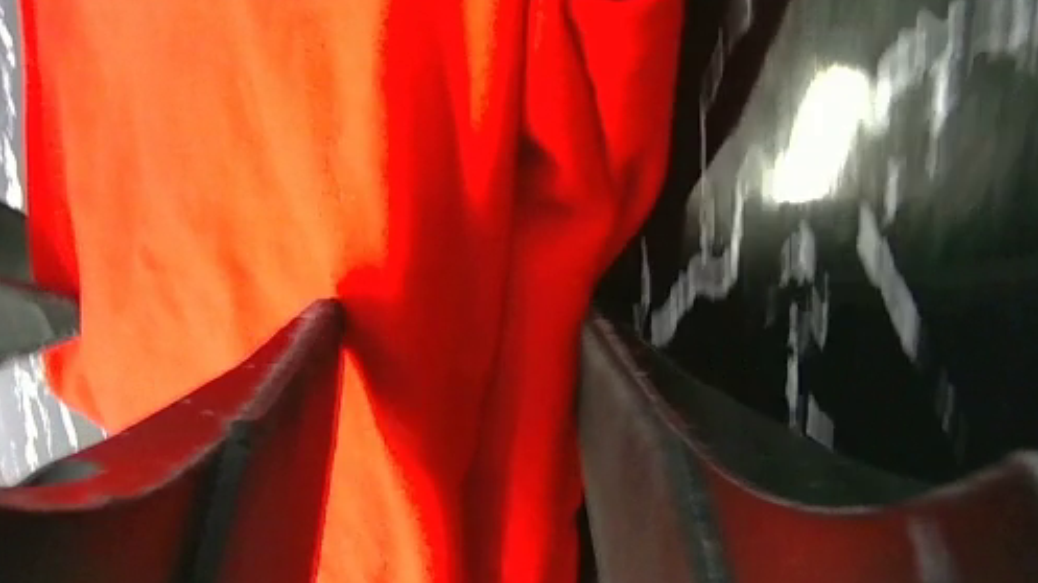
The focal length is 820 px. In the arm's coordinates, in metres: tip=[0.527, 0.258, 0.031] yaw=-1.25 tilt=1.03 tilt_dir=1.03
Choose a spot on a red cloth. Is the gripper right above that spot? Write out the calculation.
Red cloth: at (356, 9)
Spot straight below the gripper: (453, 318)
Offset right in the picture ~ -0.007 m
Offset up in the picture ~ 0.055 m
Picture right, in the arm's axes = (cos(yaw), sin(yaw)) = (cos(-1.25), sin(-1.25)) = (0.315, -0.949)
Picture up, in the arm's axes = (-sin(yaw), cos(yaw)) = (0.949, 0.315)
Move = offset right * picture right + offset up * picture up = -0.007 * (0.315, -0.949) + 0.055 * (0.949, 0.315) = (0.050, 0.024) m
New position = tip + move = (0.527, 0.258) + (0.050, 0.024) = (0.577, 0.282) m
Distance to move = sqrt(0.050**2 + 0.024**2) = 0.055 m
Lined up (within 0.02 m)? 0.055 >= 0.02, so no
